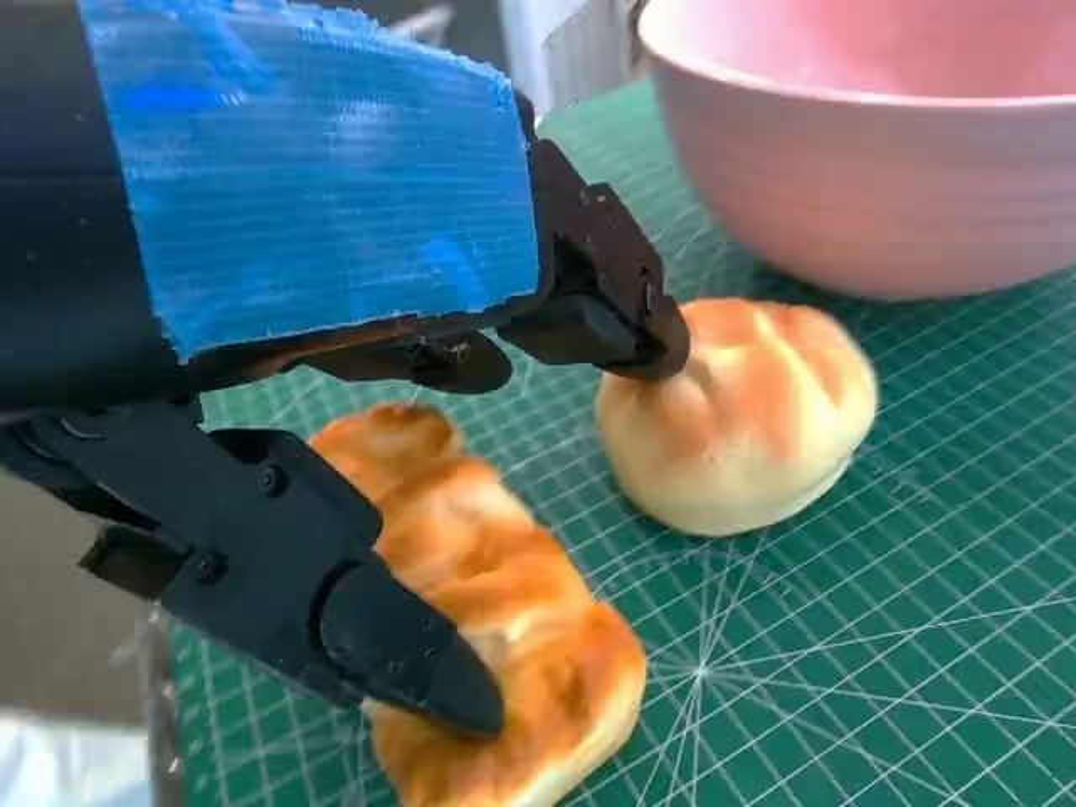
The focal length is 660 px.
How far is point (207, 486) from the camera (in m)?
0.074
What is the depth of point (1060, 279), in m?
0.250
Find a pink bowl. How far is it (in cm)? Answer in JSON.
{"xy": [873, 167], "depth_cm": 17.6}
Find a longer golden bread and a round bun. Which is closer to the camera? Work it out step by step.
Longer golden bread: at (490, 621), depth ≈ 13.6 cm
Round bun: at (748, 431), depth ≈ 16.8 cm
Depths: 13.6 < 16.8
Closer: longer golden bread
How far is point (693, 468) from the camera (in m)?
0.173
